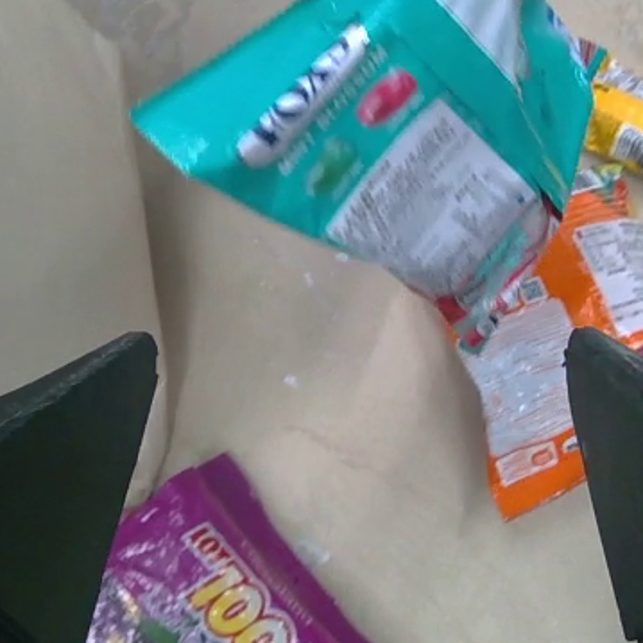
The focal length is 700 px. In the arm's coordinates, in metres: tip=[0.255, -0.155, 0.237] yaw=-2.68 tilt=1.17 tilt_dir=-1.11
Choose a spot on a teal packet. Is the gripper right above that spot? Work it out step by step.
Teal packet: pixel (402, 117)
Going straight down, the gripper lands at: (374, 422)
Error right in the image: about 0.010 m
Error up in the image: about 0.065 m
Image right, in the arm's axes = (cos(yaw), sin(yaw)) = (cos(-2.68), sin(-2.68)) = (-0.895, -0.445)
Image up, in the arm's axes = (-sin(yaw), cos(yaw)) = (0.445, -0.895)
Move = error right * image right + error up * image up = 0.010 * (-0.895, -0.445) + 0.065 * (0.445, -0.895) = (0.020, -0.063) m
Goal = tip + move = (0.255, -0.155) + (0.020, -0.063) = (0.275, -0.218) m
Length of the move = sqrt(0.020^2 + (-0.063)^2) = 0.066 m
Lined up (within 0.02 m)? 0.066 >= 0.02, so no
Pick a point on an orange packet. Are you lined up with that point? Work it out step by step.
Orange packet: pixel (597, 276)
Going straight down, the gripper lands at: (374, 422)
Error right in the image: about 0.110 m
Error up in the image: about 0.066 m
Image right, in the arm's axes = (cos(yaw), sin(yaw)) = (cos(-2.68), sin(-2.68)) = (-0.895, -0.445)
Image up, in the arm's axes = (-sin(yaw), cos(yaw)) = (0.445, -0.895)
Move = error right * image right + error up * image up = 0.110 * (-0.895, -0.445) + 0.066 * (0.445, -0.895) = (-0.069, -0.108) m
Goal = tip + move = (0.255, -0.155) + (-0.069, -0.108) = (0.186, -0.263) m
Length of the move = sqrt((-0.069)^2 + (-0.108)^2) = 0.128 m
Lined up (within 0.02 m)? 0.128 >= 0.02, so no
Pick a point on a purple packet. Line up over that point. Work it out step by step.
Purple packet: pixel (203, 577)
Going straight down, the gripper lands at: (374, 422)
Error right in the image: about -0.069 m
Error up in the image: about -0.066 m
Image right, in the arm's axes = (cos(yaw), sin(yaw)) = (cos(-2.68), sin(-2.68)) = (-0.895, -0.445)
Image up, in the arm's axes = (-sin(yaw), cos(yaw)) = (0.445, -0.895)
Move = error right * image right + error up * image up = -0.069 * (-0.895, -0.445) + (-0.066) * (0.445, -0.895) = (0.032, 0.090) m
Goal = tip + move = (0.255, -0.155) + (0.032, 0.090) = (0.287, -0.065) m
Length of the move = sqrt(0.032^2 + 0.090^2) = 0.096 m
Already lined up (within 0.02 m)? 0.096 >= 0.02, so no
